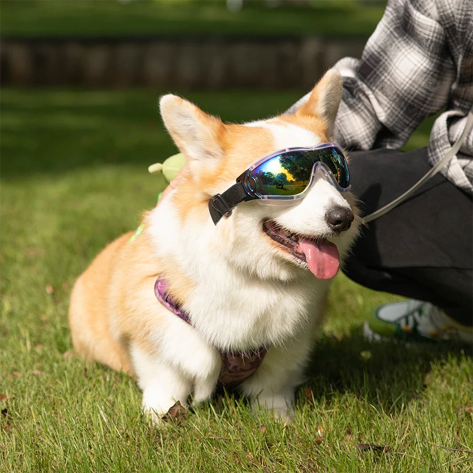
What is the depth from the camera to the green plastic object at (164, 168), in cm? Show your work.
Edges: (149, 172), (184, 157)
Real span across the line of sight: about 16.2 cm
Apparent span = sqrt((184 - 149)^2 + (172 - 157)^2) = 38 px
Focal length: about 610 px
Distance from the camera = focal length * real span / apparent span = 610 * 16.2 / 38 = 260.1 cm
